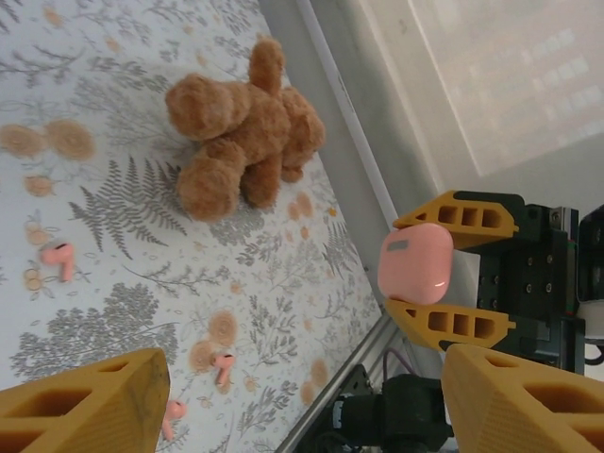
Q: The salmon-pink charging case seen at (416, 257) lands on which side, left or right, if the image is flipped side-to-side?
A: left
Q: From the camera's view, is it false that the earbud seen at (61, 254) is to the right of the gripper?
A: yes
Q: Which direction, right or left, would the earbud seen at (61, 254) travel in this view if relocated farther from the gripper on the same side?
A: left
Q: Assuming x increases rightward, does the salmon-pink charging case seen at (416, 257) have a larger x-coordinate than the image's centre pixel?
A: yes
